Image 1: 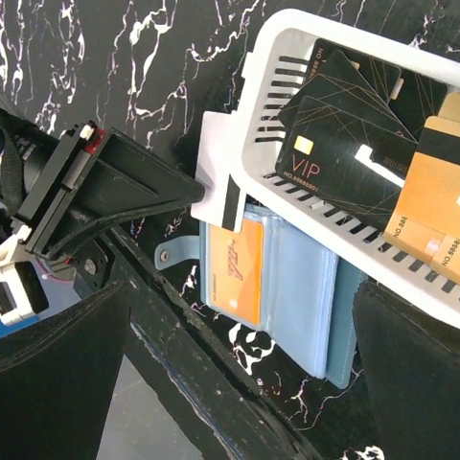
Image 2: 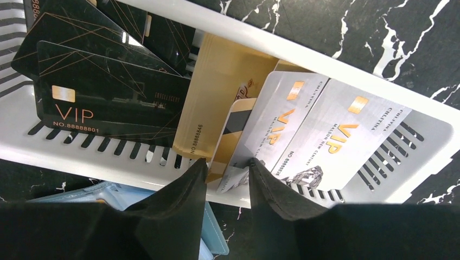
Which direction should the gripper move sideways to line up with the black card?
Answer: left
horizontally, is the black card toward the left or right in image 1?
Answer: right
